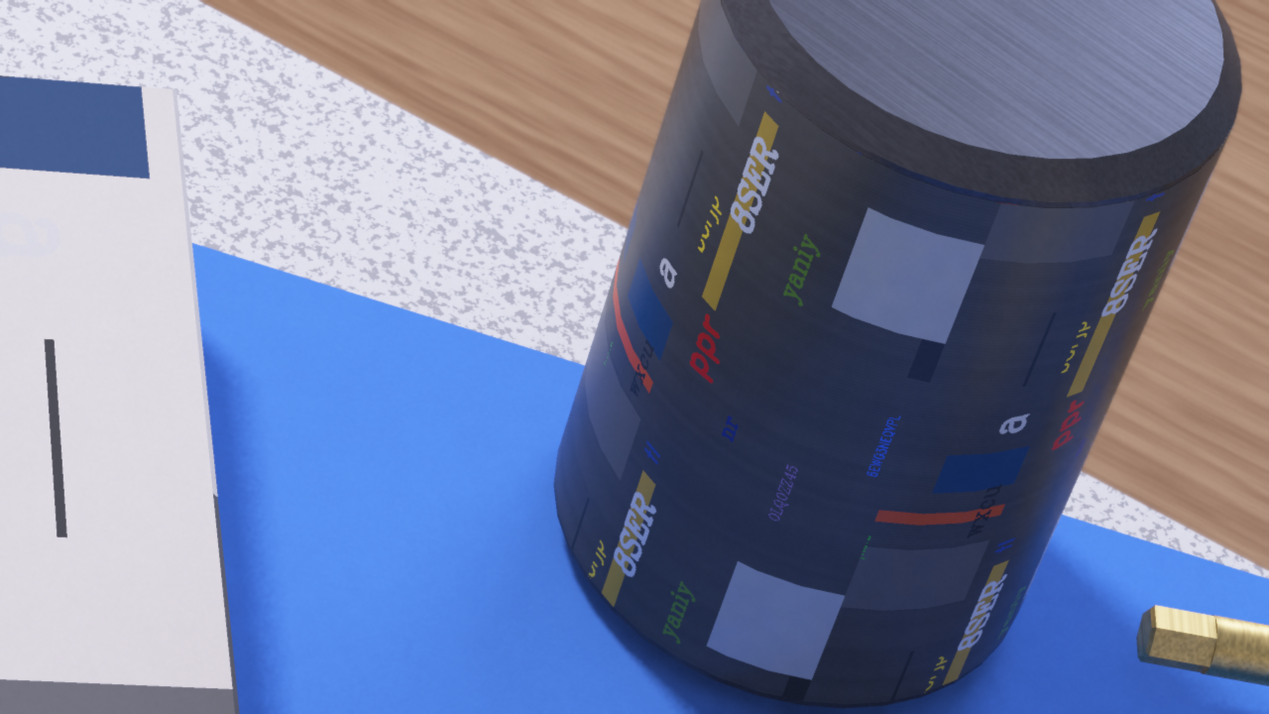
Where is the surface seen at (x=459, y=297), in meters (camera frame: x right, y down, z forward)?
(-0.028, -0.009, 0.667)

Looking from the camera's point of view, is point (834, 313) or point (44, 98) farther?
point (44, 98)

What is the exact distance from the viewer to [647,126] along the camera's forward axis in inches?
71.91

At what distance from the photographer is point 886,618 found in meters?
0.603

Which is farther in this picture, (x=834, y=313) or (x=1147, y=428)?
(x=1147, y=428)

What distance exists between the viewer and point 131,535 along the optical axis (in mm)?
562

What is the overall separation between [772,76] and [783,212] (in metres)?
0.019

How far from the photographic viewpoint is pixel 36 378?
57.9cm

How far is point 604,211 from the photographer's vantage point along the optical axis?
70.09 inches

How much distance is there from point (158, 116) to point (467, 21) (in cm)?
123.1

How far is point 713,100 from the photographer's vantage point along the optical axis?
0.566 metres

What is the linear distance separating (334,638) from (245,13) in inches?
48.41

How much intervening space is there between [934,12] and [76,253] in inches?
5.03

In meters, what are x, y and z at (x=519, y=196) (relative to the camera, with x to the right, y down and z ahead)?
(-0.019, -0.026, 0.687)

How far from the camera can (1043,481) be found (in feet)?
1.956

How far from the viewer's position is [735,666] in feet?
2.007

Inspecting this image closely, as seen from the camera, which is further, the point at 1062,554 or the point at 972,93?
the point at 1062,554
